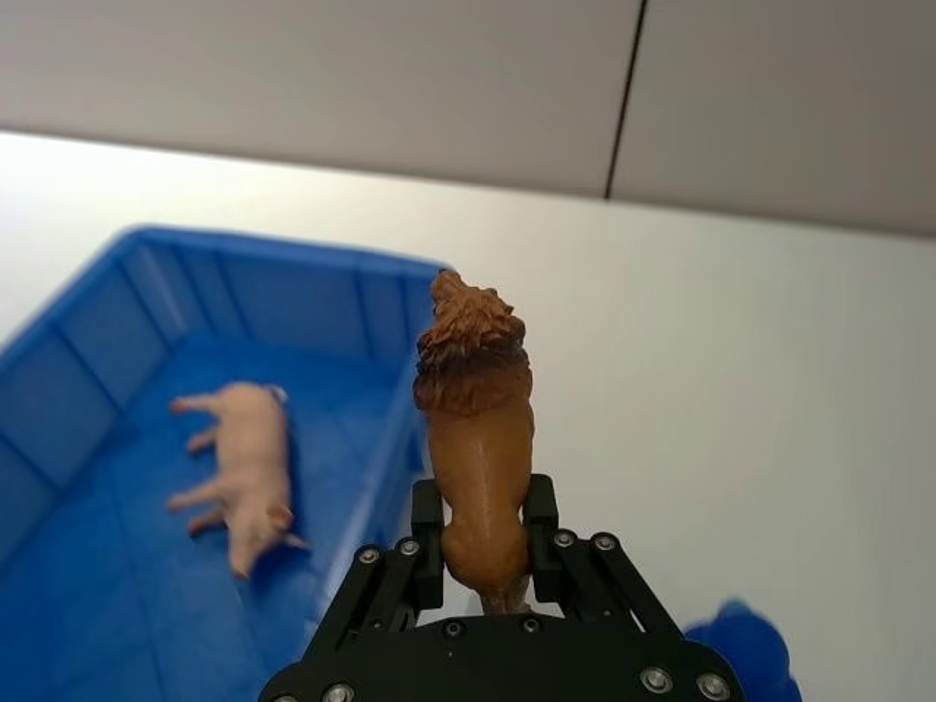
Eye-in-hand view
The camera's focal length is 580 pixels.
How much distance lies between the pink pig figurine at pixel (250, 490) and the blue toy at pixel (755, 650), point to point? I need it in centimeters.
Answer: 19.3
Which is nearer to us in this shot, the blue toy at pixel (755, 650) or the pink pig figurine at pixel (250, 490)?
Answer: blue toy
